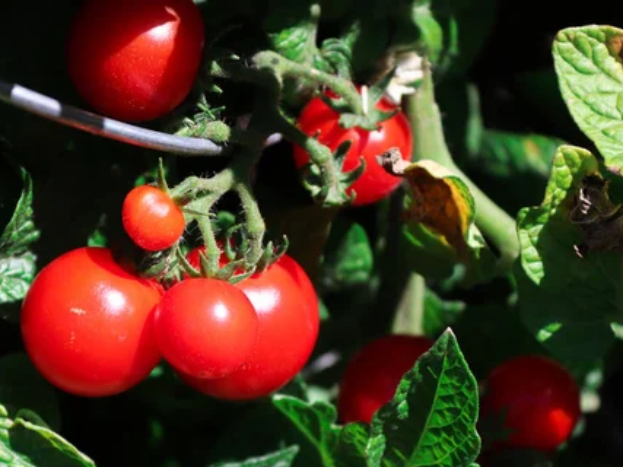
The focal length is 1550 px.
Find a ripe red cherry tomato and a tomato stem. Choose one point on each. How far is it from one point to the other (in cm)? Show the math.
Ripe red cherry tomato: pixel (91, 324), depth ≈ 32.6 cm
Tomato stem: pixel (442, 156), depth ≈ 40.2 cm
Difference in the image plane ≈ 9.5 cm
Depth difference = 40.2 - 32.6 = 7.6 cm
Total distance = √(difference in the image plane² + depth difference²) = √(9.5² + 7.6²) = 12.2 cm
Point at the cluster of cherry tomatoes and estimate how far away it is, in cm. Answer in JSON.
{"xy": [171, 323], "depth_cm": 31.8}
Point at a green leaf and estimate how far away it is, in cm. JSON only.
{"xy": [429, 432], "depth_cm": 35.2}
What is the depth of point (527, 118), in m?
0.48
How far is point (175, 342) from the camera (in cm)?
31.7
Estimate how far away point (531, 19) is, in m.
0.47
